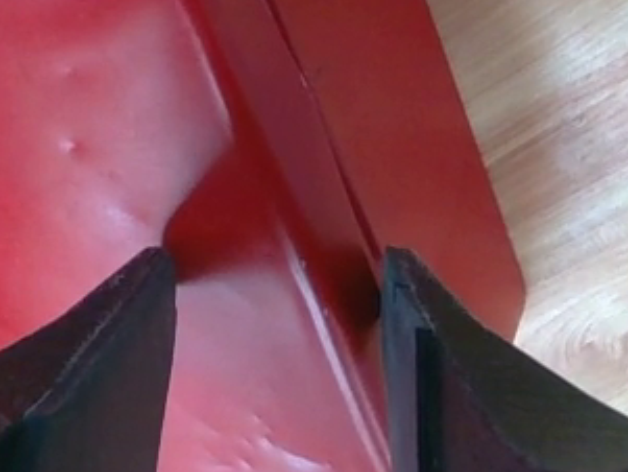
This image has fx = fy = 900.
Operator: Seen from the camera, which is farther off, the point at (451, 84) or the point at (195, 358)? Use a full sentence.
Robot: When the point at (451, 84) and the point at (195, 358) are compared by camera distance, the farther is the point at (451, 84).
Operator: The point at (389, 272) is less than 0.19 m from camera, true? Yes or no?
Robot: Yes
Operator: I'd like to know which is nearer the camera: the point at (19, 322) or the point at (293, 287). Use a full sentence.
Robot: From the camera's viewpoint, the closer of the point at (19, 322) and the point at (293, 287) is the point at (293, 287).
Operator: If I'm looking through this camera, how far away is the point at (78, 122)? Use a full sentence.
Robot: The depth of the point at (78, 122) is 0.137 m.
